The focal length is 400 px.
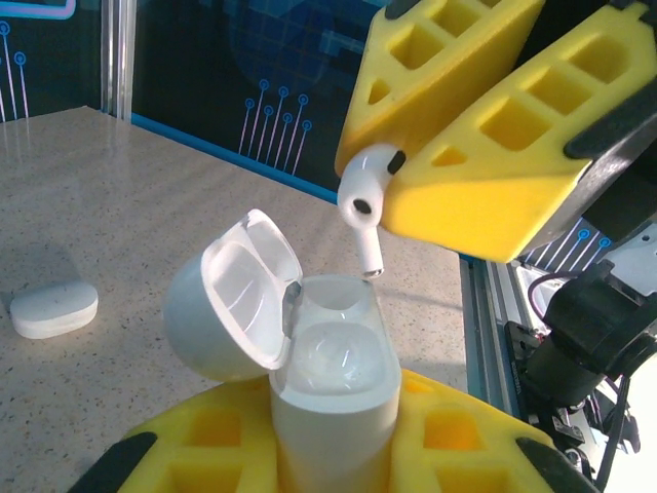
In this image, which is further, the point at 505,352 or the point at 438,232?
the point at 505,352

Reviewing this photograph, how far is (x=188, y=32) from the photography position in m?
0.672

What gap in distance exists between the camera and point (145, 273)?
406mm

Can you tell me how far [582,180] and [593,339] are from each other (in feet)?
1.128

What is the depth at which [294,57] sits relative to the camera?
64.6 cm

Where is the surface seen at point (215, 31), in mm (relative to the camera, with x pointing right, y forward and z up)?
(-189, 660, 357)

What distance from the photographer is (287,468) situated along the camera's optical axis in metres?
0.061

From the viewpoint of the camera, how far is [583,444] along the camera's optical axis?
14.73 inches

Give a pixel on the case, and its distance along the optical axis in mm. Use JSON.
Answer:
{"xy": [335, 358], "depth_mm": 66}

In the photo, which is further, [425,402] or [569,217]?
[569,217]

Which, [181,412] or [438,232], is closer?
[181,412]

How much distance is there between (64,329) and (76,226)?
0.527 ft

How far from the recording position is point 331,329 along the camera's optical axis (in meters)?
0.074

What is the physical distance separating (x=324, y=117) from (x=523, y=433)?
664 mm

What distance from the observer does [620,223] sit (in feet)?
0.409

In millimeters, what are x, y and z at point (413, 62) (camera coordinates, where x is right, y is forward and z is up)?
(21, 100, 46)

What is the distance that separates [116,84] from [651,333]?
0.839m

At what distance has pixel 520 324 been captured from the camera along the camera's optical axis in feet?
1.746
